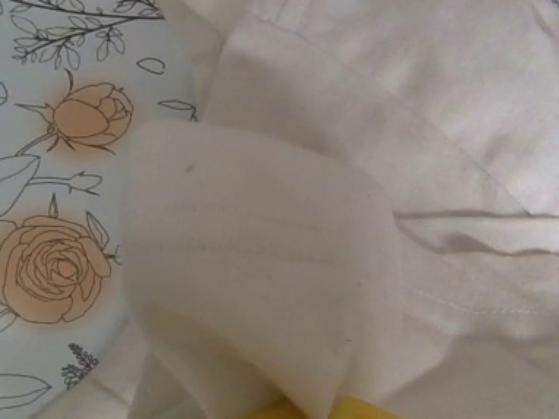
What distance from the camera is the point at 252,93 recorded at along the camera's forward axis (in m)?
0.14

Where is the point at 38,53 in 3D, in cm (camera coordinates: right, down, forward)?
(-6.1, -3.9, 14.7)

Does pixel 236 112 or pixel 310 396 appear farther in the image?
pixel 236 112

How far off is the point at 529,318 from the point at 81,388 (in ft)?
0.38

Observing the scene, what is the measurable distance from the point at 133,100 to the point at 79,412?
3.07 inches

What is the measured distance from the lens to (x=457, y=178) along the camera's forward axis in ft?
0.48

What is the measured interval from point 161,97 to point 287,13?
3.9 cm

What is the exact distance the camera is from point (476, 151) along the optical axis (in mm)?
146

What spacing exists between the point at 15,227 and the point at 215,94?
5.9 cm

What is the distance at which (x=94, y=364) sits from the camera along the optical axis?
5.57 inches

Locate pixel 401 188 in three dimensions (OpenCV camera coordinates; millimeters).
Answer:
(31, -5, 145)

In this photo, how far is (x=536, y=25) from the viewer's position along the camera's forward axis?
0.15 m

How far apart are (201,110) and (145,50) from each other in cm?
2.1

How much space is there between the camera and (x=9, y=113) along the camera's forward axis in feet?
0.47

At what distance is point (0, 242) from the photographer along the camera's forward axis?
5.56 inches

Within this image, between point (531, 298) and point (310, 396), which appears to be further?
point (531, 298)

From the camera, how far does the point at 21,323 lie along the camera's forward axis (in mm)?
140

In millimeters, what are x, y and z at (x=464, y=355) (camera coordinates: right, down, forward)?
(48, 37, 143)

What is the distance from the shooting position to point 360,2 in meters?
0.14

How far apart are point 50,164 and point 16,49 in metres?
0.03
